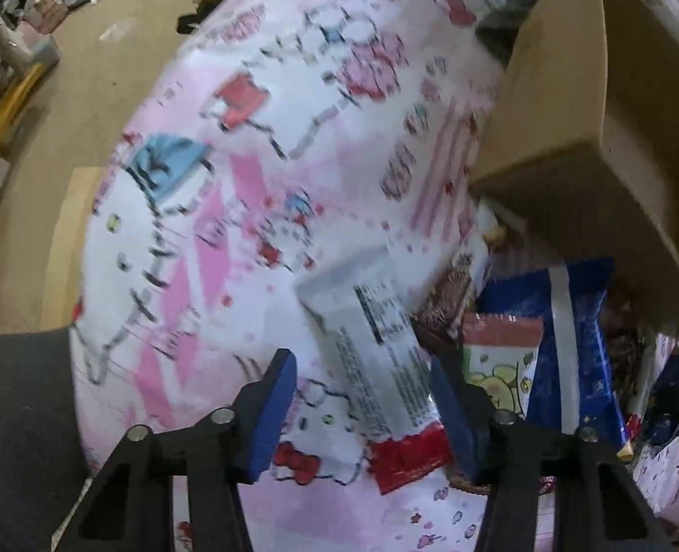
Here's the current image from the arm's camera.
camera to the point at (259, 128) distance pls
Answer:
about 13.8 cm
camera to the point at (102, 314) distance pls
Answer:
about 11.8 cm
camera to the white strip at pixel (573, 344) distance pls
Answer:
about 10.0 cm
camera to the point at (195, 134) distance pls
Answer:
about 13.7 cm
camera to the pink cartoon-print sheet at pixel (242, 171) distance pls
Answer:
about 13.7 cm
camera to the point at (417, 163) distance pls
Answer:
about 14.8 cm
